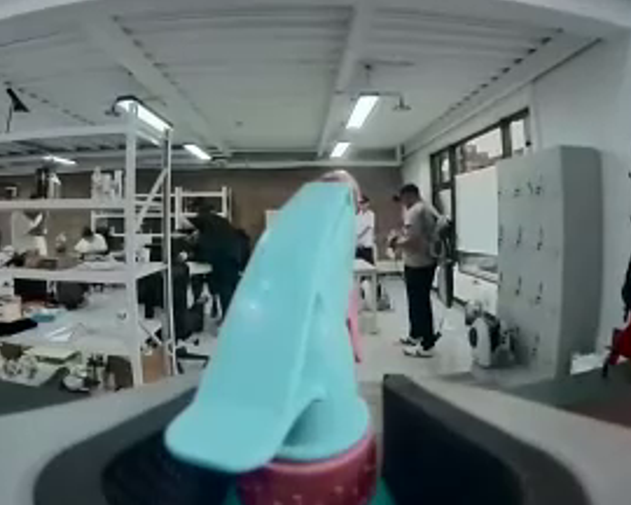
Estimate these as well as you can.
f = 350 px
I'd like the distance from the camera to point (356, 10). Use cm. ~193.3 centimetres
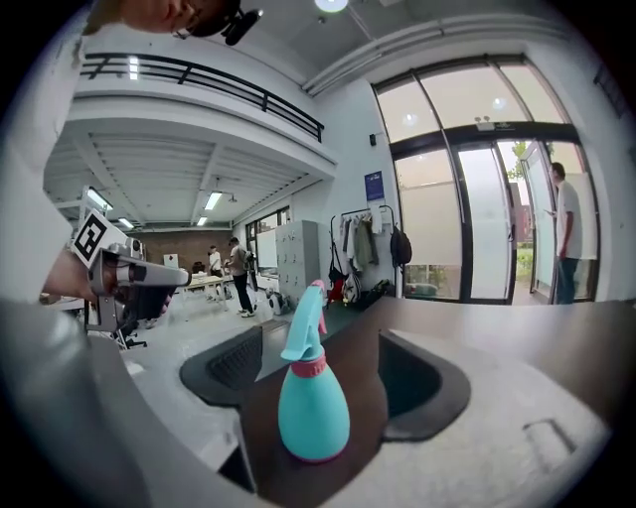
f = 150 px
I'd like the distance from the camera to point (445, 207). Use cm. ~176.3 centimetres
